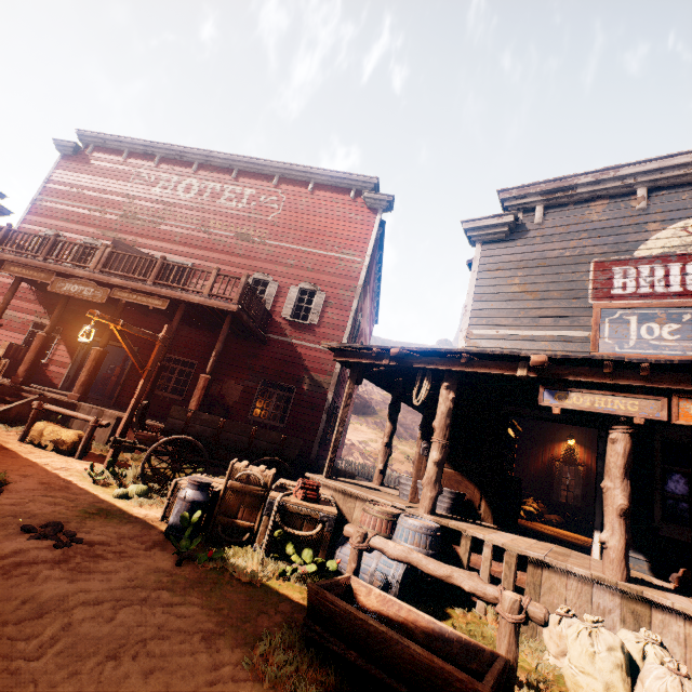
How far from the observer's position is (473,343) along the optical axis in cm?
821

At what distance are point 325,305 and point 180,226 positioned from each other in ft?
25.1

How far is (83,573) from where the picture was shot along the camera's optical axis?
3219 millimetres

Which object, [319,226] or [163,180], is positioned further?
[163,180]

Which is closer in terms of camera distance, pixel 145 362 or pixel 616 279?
pixel 616 279

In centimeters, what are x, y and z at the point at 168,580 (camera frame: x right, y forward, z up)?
(-179, 349, -236)

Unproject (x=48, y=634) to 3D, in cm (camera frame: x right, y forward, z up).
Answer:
(-200, 232, -194)

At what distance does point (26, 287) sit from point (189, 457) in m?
13.8

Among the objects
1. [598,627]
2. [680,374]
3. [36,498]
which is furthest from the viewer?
[36,498]

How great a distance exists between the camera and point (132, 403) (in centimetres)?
780

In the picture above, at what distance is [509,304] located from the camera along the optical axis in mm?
8094

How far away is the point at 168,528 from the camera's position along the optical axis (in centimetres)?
461

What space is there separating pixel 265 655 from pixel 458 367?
4.68 metres

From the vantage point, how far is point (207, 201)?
15.6m

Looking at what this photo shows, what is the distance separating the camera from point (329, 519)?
473cm

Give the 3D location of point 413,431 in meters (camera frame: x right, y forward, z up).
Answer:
(8.80, 45.03, -11.19)

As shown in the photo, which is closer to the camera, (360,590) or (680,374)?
(360,590)

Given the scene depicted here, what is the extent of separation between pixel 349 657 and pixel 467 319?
7.23 meters

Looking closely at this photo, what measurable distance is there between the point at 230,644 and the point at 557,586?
404 cm

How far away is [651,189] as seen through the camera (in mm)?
7367

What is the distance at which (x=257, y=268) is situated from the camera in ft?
47.1

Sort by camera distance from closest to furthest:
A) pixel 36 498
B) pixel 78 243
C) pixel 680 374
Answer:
1. pixel 680 374
2. pixel 36 498
3. pixel 78 243

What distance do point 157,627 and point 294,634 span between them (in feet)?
3.67
